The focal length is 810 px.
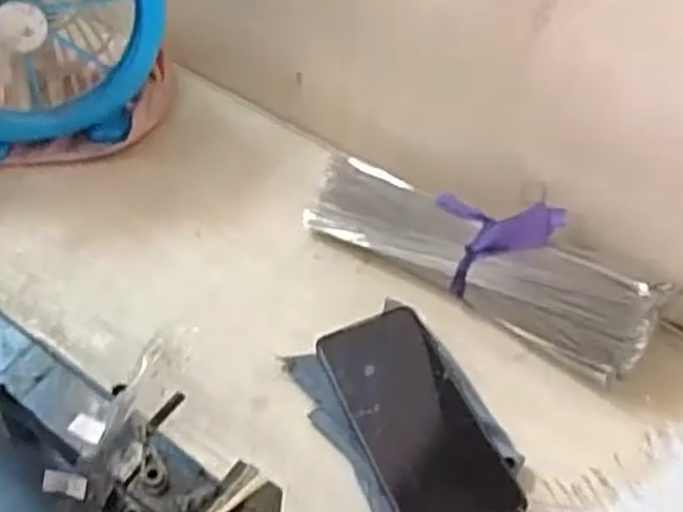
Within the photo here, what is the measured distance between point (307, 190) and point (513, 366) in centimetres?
21.7

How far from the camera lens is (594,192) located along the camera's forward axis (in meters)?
0.608

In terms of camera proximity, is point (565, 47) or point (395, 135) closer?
point (565, 47)

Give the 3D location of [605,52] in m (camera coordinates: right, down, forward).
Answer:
(0.165, -0.130, 0.539)

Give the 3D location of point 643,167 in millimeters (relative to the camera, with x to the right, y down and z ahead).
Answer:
(200, -60, 574)

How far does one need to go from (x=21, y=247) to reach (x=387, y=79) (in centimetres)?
32.2

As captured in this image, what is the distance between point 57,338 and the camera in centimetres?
57.3

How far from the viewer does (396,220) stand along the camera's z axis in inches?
24.99

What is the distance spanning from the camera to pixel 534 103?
0.593 meters

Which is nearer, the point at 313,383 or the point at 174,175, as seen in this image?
the point at 313,383

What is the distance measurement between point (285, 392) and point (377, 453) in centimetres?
7.8

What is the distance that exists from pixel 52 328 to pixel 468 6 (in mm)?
375

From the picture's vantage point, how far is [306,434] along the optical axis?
0.550m

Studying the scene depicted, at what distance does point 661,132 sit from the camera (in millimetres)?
552

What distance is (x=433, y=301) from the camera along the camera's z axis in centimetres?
62.7

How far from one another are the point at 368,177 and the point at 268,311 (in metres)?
0.131

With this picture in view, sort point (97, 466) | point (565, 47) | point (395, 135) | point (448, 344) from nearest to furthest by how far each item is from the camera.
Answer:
point (97, 466), point (565, 47), point (448, 344), point (395, 135)

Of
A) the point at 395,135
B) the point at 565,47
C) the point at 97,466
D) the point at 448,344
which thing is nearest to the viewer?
the point at 97,466

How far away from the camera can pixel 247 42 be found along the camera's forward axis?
706mm

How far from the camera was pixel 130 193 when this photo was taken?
2.214 feet

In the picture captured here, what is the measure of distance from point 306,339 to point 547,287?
17.4 cm

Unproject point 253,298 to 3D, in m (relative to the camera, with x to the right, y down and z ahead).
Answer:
(-0.069, 0.032, 0.621)
